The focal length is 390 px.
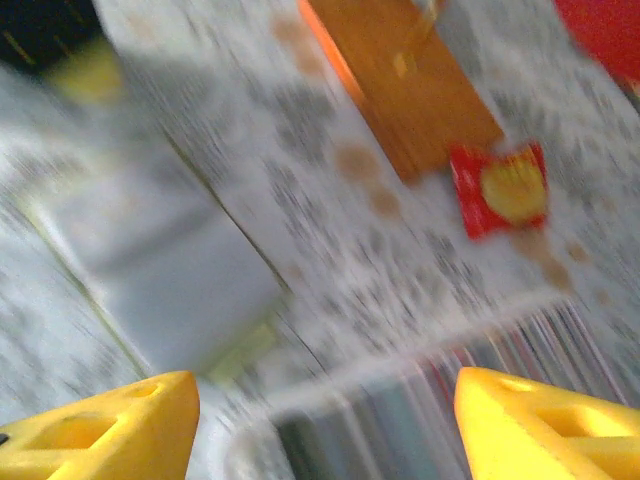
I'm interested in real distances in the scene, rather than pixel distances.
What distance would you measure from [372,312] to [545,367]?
117 millimetres

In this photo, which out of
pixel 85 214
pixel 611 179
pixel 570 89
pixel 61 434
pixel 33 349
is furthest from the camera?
pixel 570 89

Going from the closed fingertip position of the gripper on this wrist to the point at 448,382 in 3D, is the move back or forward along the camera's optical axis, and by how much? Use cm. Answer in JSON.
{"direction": "forward", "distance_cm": 13.3}

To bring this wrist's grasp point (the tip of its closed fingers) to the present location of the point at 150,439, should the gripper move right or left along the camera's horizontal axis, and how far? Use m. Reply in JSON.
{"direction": "left", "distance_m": 0.032}

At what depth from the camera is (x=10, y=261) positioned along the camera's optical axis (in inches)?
9.35

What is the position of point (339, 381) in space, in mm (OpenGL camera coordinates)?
(11, -96, -263)

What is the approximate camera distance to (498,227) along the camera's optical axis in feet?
1.086

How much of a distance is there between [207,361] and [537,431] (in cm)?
21.7

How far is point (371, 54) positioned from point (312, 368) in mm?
279

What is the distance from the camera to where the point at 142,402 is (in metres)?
0.074

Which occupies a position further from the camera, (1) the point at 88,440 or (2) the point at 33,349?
(2) the point at 33,349

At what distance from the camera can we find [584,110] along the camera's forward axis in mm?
445

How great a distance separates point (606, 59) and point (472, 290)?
0.611 ft

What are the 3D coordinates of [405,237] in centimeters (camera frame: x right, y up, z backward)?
(6.7, 0.2, -32.0)

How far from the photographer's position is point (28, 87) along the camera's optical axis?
0.279m

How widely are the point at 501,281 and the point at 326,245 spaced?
15.6 cm

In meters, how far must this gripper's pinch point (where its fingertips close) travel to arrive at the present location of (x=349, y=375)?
0.183

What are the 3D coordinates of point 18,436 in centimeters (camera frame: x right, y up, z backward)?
(-5.0, -3.2, -6.4)

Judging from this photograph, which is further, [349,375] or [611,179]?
[611,179]

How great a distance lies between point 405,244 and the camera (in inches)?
12.50

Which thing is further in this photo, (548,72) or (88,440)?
(548,72)

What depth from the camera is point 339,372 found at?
0.267m

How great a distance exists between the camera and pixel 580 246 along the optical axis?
369 millimetres

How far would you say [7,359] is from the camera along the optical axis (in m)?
0.220

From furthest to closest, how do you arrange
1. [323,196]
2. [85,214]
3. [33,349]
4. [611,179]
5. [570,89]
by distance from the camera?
[570,89] → [611,179] → [323,196] → [85,214] → [33,349]

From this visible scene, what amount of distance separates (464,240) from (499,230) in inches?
1.49

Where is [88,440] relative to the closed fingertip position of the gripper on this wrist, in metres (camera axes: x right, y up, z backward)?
(-0.045, -0.002, 0.021)
